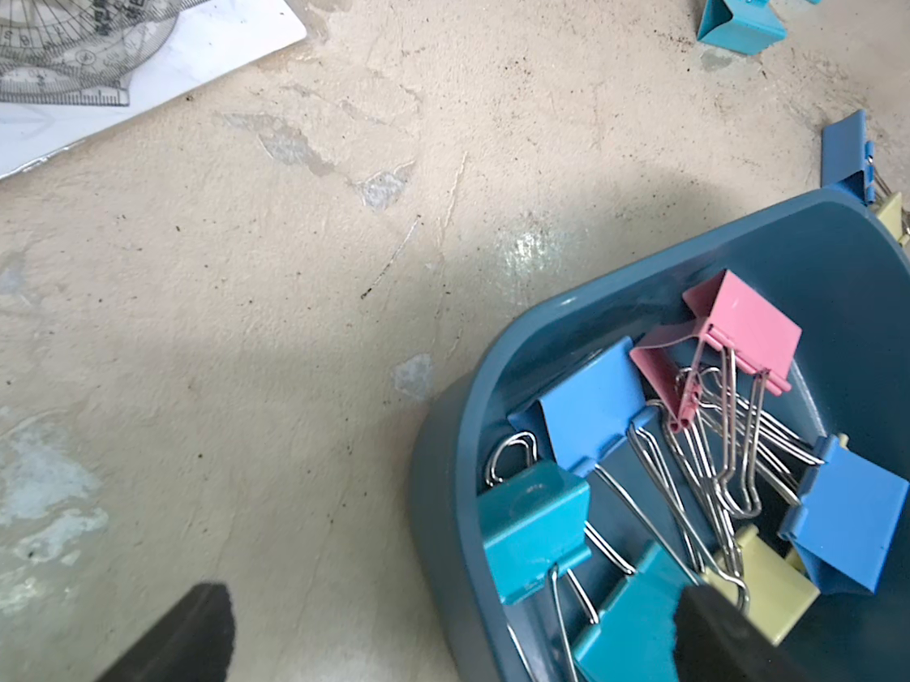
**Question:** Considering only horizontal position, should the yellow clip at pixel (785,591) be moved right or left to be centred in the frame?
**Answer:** Left.

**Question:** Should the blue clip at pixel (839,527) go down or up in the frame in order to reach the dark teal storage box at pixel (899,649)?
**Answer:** Down.

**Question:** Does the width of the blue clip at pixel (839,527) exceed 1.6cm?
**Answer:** Yes.

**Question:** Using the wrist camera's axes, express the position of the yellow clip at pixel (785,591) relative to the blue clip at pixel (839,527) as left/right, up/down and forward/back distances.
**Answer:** Left by 2.1cm / down by 2.4cm / forward by 0.0cm.

